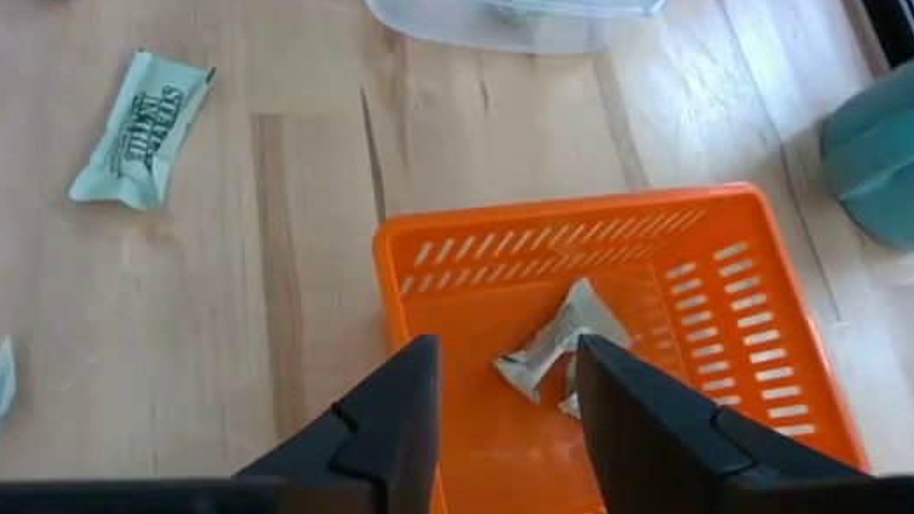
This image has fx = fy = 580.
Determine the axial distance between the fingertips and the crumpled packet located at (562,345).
Looking down the gripper's axis, the fingertips are behind the crumpled packet located at (562,345) by 3.9 inches.
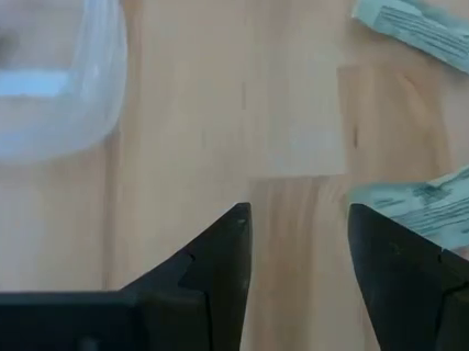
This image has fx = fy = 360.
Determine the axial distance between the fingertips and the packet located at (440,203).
Looking down the gripper's axis, the fingertips are behind the packet located at (440,203) by 1.2 inches.
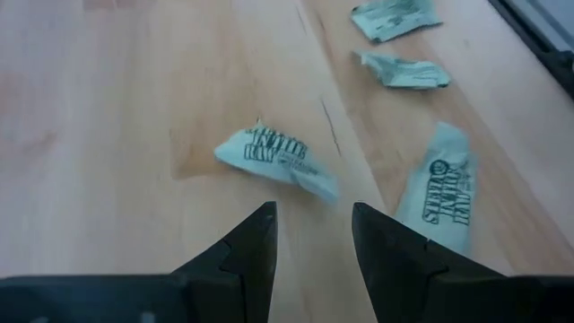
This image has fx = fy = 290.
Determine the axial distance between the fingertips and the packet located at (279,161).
Looking down the gripper's axis, the fingertips are behind the packet located at (279,161) by 0.5 inches.
